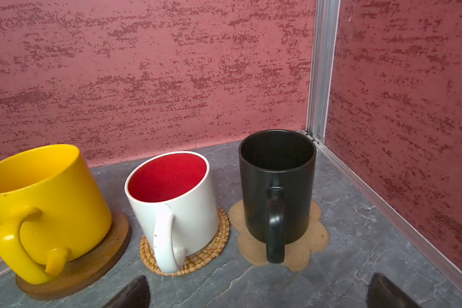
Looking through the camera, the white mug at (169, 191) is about 27.2cm away.
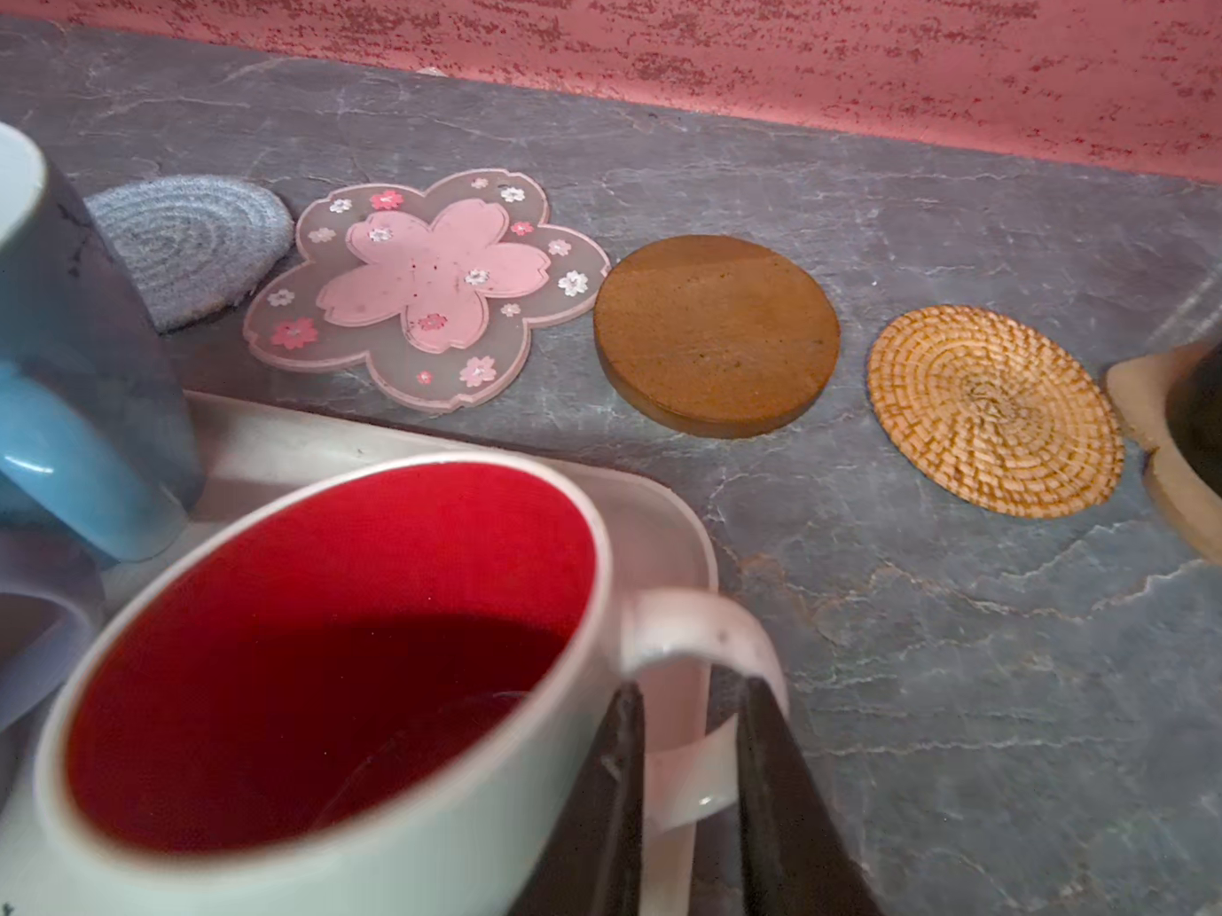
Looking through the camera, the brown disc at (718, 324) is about 26.5cm away.
